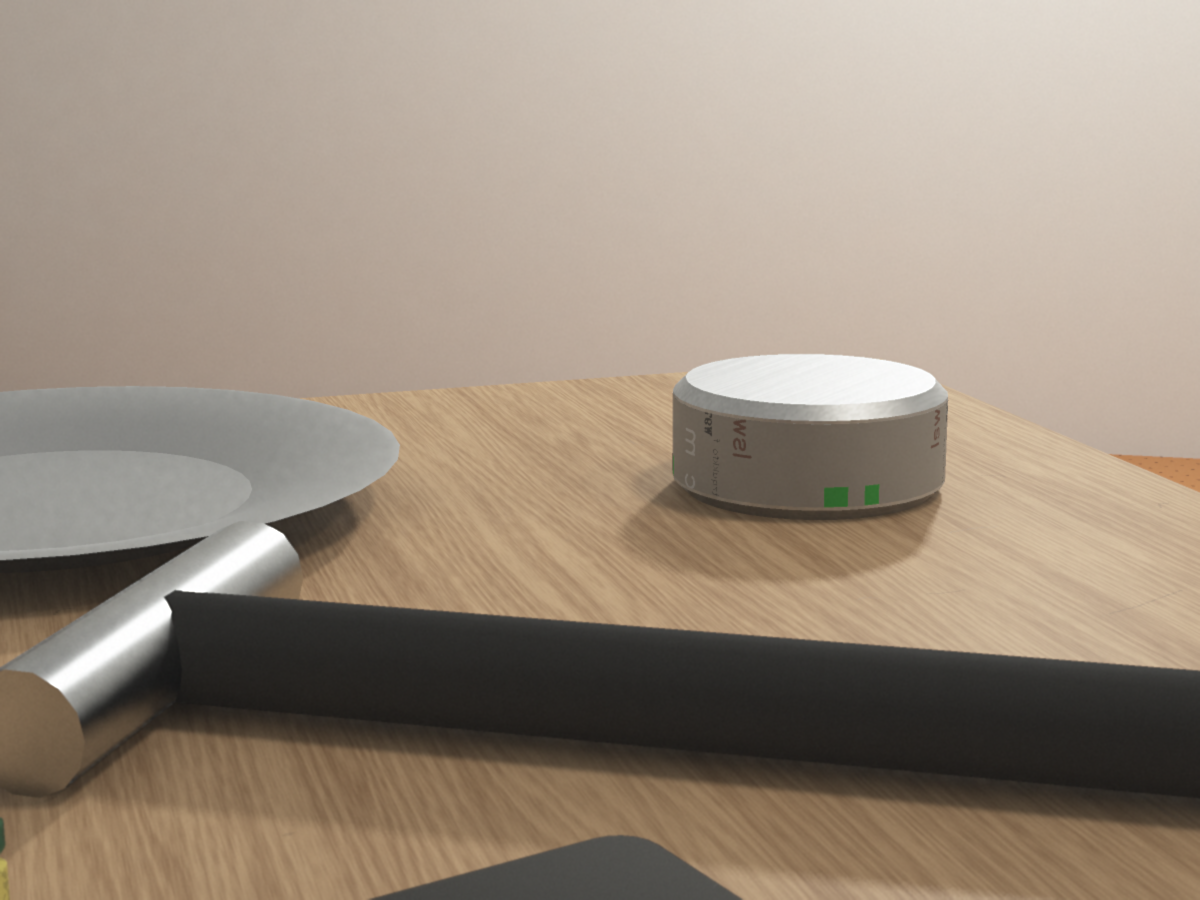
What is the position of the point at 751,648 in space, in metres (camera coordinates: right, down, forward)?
(0.031, 0.040, 0.404)

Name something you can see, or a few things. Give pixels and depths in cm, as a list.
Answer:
- can [809,436]: 57.8 cm

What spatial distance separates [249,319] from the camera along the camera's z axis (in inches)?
152.35

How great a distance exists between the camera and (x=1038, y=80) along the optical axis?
3430 millimetres

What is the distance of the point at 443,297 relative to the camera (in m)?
3.768

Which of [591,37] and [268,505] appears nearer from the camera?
[268,505]

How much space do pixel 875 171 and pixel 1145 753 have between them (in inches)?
126.79

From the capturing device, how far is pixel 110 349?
395.3cm

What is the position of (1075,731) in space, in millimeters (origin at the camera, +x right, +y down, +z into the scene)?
(92, 54, 383)

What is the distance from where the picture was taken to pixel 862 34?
11.415ft

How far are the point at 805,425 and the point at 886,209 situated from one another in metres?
3.026

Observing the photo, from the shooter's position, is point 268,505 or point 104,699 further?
point 268,505

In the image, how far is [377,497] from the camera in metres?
0.615

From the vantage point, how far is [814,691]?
39.5 cm

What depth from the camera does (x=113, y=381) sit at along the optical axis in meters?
3.968

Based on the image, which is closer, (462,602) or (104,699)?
(104,699)

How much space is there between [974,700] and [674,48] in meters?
3.264

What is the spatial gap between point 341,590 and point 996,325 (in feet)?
10.263
